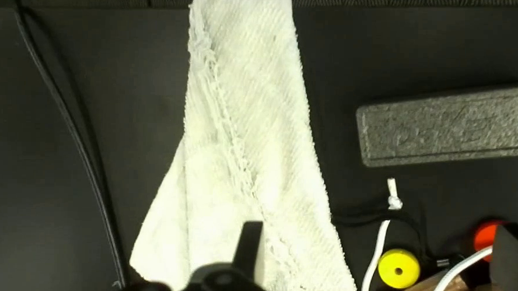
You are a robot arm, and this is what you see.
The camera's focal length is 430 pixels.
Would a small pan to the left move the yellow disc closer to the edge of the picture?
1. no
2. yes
2

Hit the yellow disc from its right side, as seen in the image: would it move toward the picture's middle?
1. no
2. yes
2

